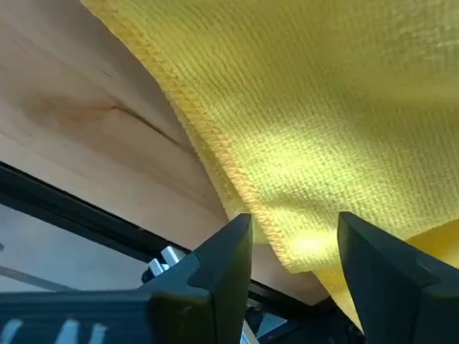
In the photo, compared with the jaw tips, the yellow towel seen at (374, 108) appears higher.
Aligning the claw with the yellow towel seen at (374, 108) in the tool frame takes 3 centimetres to the right and 4 centimetres up.
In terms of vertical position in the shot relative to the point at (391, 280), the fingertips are further up.
